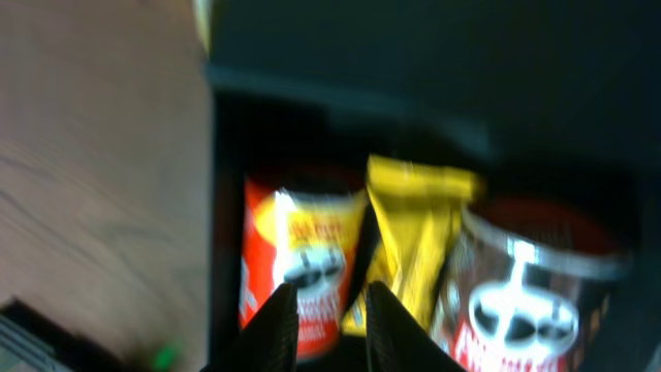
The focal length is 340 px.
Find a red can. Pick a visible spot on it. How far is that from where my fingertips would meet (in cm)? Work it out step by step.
Where the fingertips would meet: pixel (326, 307), depth: about 9.5 cm
Red can: pixel (306, 202), depth: about 16.6 cm
Forward = object depth - fingertip depth = 16.6 - 9.5 = 7.1 cm
Right of the fingertips: about -1.0 cm
Down from the fingertips: about -2.6 cm
Total distance = sqrt(forward^2 + right^2 + down^2) = sqrt(7.1^2 + (-1.0)^2 + (-2.6)^2) = 7.6 cm
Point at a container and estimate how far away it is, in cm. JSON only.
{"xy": [538, 264], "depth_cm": 13.7}
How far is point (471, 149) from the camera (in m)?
0.19
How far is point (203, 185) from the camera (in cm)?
26.6
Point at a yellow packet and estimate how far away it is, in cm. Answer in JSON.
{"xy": [420, 194], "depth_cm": 18.4}
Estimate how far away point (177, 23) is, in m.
0.23
